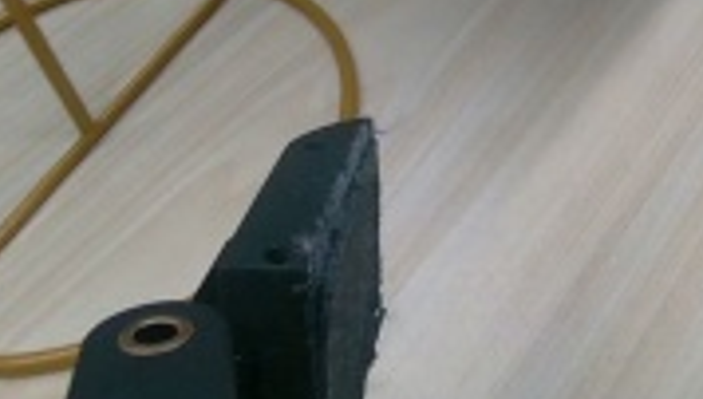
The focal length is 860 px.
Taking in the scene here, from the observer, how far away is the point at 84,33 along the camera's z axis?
31.1 cm

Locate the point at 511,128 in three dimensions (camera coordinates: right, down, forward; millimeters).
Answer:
(47, -21, 245)

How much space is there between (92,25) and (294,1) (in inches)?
2.88

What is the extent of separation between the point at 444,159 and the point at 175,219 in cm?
7.7

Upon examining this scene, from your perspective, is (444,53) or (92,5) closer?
(444,53)

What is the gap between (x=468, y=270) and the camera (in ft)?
0.720

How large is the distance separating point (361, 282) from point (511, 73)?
0.574 ft

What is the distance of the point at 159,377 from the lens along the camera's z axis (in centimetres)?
6.8

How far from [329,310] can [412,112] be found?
182 mm

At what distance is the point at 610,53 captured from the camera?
25.5cm

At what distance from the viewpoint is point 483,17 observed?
0.903 feet

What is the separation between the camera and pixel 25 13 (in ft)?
0.776

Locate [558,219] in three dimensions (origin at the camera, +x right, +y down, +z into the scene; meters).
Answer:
(0.055, 0.005, 0.223)

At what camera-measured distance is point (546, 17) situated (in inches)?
10.60

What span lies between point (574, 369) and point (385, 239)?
6.2 cm

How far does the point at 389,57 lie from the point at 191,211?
77 millimetres

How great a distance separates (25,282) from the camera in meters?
0.249

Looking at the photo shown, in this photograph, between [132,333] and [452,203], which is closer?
[132,333]

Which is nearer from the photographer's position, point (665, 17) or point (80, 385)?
point (80, 385)

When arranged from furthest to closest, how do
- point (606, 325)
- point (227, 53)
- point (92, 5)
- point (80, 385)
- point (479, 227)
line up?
point (92, 5)
point (227, 53)
point (479, 227)
point (606, 325)
point (80, 385)

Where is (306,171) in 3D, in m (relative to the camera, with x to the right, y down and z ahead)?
(-0.005, -0.003, 0.093)

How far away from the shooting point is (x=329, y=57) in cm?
27.8

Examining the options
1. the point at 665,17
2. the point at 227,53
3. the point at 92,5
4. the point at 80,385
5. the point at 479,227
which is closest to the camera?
the point at 80,385
